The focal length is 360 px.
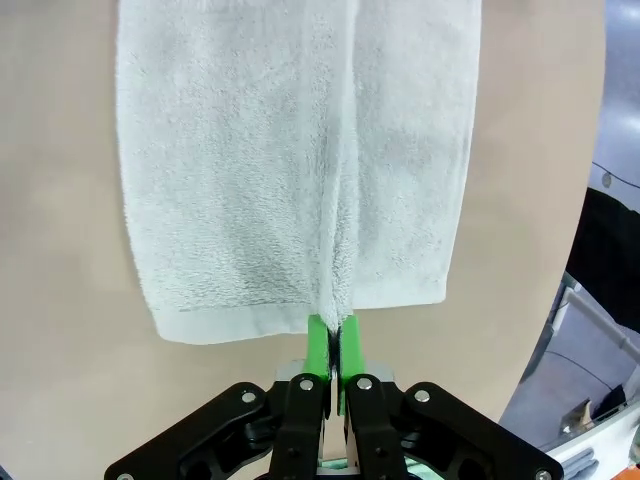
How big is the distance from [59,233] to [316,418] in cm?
17.9

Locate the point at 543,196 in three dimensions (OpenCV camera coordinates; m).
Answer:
(0.155, -0.036, 0.219)

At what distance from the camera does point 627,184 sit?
1339 millimetres

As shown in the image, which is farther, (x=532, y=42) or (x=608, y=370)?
(x=608, y=370)

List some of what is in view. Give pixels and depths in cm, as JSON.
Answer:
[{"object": "white towel", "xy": [291, 161], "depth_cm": 17.2}]

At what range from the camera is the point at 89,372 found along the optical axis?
0.212 metres

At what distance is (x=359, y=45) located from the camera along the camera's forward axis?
0.161 m

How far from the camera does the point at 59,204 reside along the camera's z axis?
0.165 meters

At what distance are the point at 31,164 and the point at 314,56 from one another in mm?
164

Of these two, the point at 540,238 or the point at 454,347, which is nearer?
the point at 540,238

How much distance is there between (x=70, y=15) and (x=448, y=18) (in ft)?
0.661

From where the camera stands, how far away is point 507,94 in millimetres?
184

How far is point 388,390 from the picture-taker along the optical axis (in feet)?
0.347

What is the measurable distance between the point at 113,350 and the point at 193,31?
19.9cm

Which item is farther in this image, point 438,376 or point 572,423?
point 572,423

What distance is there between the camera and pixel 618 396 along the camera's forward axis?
196.7cm

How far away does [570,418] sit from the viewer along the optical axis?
2.179m

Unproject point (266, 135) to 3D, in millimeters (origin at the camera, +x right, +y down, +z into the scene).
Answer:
(-26, -52, 162)
